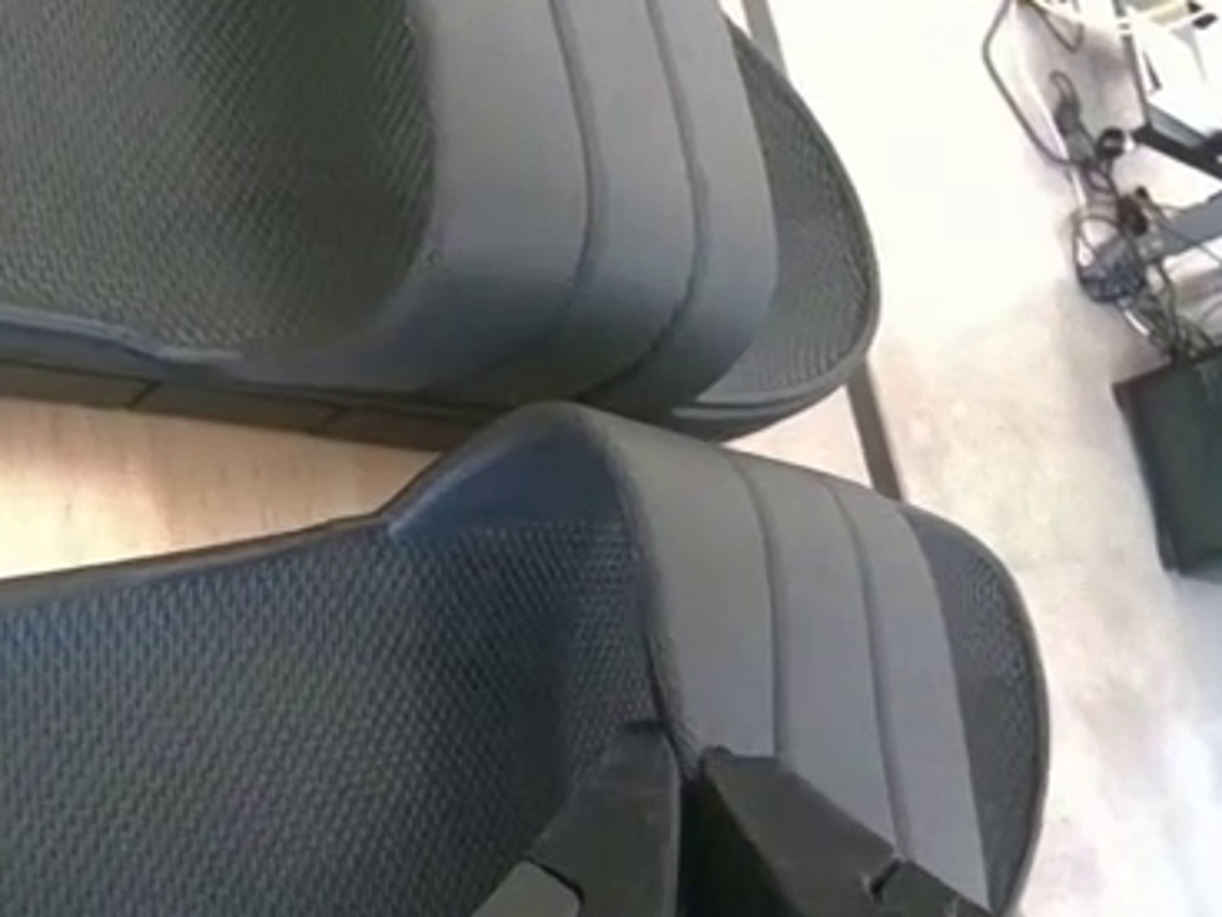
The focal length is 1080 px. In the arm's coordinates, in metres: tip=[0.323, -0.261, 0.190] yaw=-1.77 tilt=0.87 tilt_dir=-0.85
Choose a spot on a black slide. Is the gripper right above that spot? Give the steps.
Black slide: at (174, 739)
Spot straight below the gripper: (538, 779)
Offset right in the picture ≈ -0.040 m
Offset up in the picture ≈ 0.003 m
Picture right, in the arm's axes = (cos(yaw), sin(yaw)) = (cos(-1.77), sin(-1.77)) = (-0.198, -0.980)
Picture up, in the arm's axes = (-sin(yaw), cos(yaw)) = (0.980, -0.198)
Move = offset right × picture right + offset up × picture up = -0.040 × (-0.198, -0.980) + 0.003 × (0.980, -0.198) = (0.011, 0.039) m
Goal = tip + move = (0.323, -0.261) + (0.011, 0.039) = (0.334, -0.222) m
Length of the move = √(0.011² + 0.039²) = 0.041 m
Lined up (within 0.02 m)? 0.041 ≥ 0.02, so no
